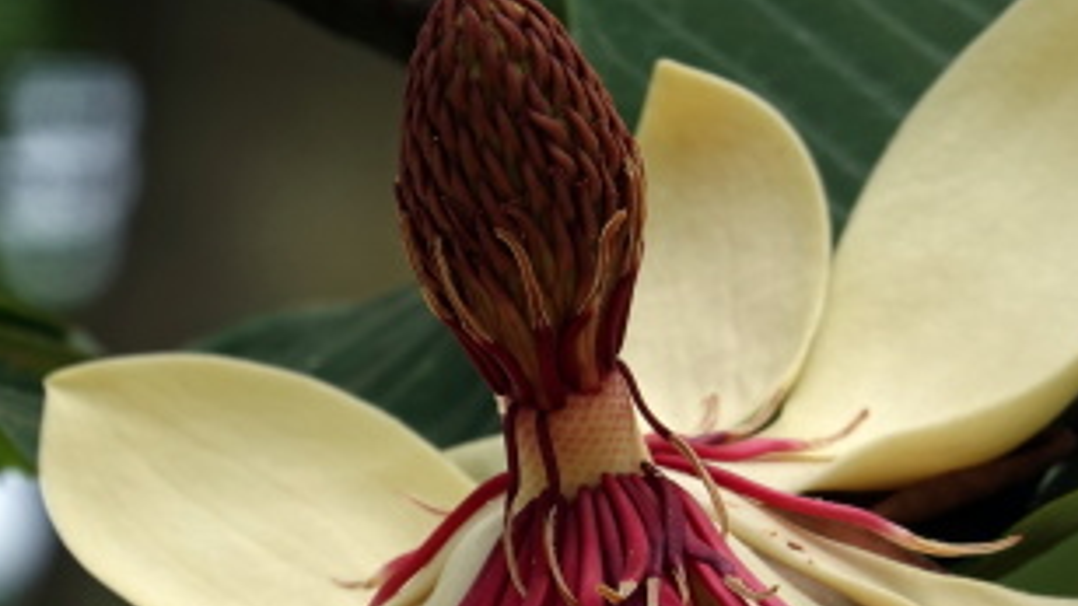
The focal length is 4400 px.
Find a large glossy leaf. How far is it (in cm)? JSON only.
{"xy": [376, 359], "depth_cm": 45.0}
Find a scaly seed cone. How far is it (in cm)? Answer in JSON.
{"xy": [519, 190], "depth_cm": 32.6}
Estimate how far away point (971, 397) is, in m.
0.357
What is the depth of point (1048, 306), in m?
0.360
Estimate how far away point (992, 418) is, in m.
0.353
